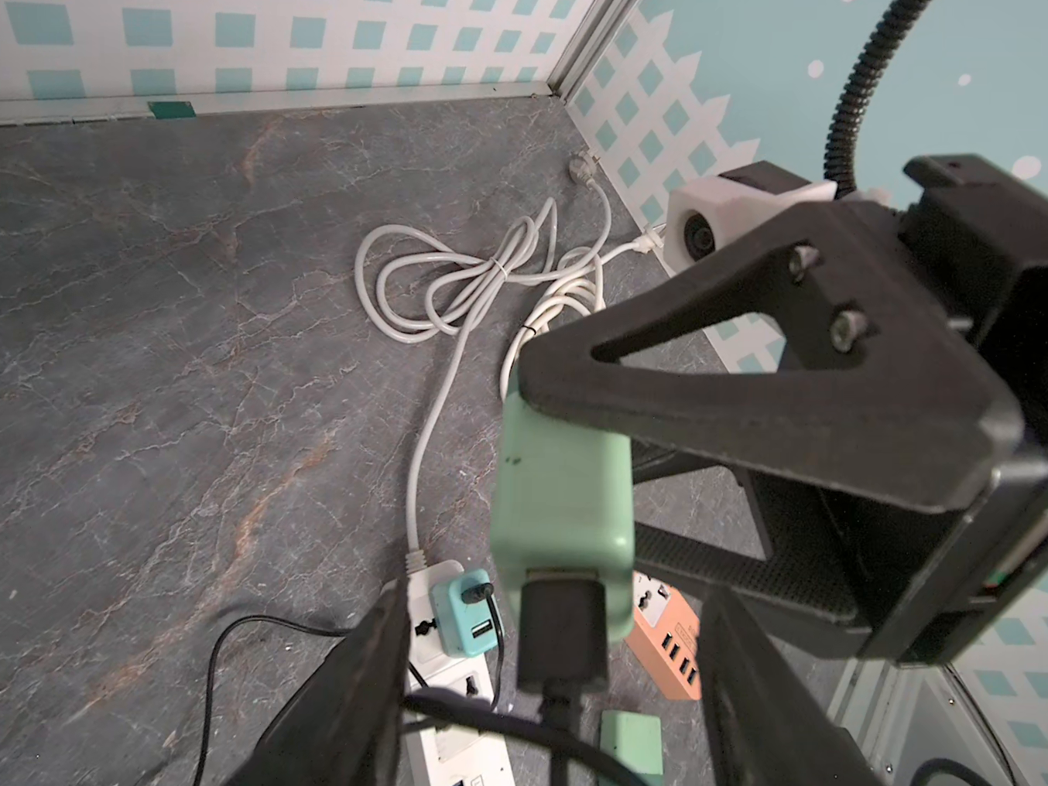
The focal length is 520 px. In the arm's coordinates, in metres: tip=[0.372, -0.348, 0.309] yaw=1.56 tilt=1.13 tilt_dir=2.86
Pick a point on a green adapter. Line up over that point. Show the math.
Green adapter: at (563, 474)
Going straight down, the gripper lands at: (552, 627)
Gap right in the picture ~ -0.003 m
Gap up in the picture ~ 0.023 m
Picture right, in the arm's axes = (cos(yaw), sin(yaw)) = (cos(1.56), sin(1.56)) = (0.011, 1.000)
Picture up, in the arm's axes = (-sin(yaw), cos(yaw)) = (-1.000, 0.011)
Move = gap right * picture right + gap up * picture up = -0.003 * (0.011, 1.000) + 0.023 * (-1.000, 0.011) = (-0.023, -0.003) m
Goal = tip + move = (0.372, -0.348) + (-0.023, -0.003) = (0.349, -0.351) m
Distance to move = sqrt((-0.023)**2 + (-0.003)**2) = 0.023 m
Lined up to begin with (within 0.02 m)? 0.023 >= 0.02, so no
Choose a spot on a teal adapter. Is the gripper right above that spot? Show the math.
Teal adapter: at (460, 596)
Going straight down, the gripper lands at: (552, 627)
Gap right in the picture ~ 0.065 m, ignoring height (the point only appears left of the landing spot because of the viewpoint)
Gap up in the picture ~ 0.039 m
Picture right, in the arm's axes = (cos(yaw), sin(yaw)) = (cos(1.56), sin(1.56)) = (0.011, 1.000)
Picture up, in the arm's axes = (-sin(yaw), cos(yaw)) = (-1.000, 0.011)
Move = gap right * picture right + gap up * picture up = 0.065 * (0.011, 1.000) + 0.039 * (-1.000, 0.011) = (-0.038, 0.065) m
Goal = tip + move = (0.372, -0.348) + (-0.038, 0.065) = (0.334, -0.283) m
Distance to move = sqrt((-0.038)**2 + 0.065**2) = 0.075 m
Lined up (within 0.02 m)? 0.075 >= 0.02, so no
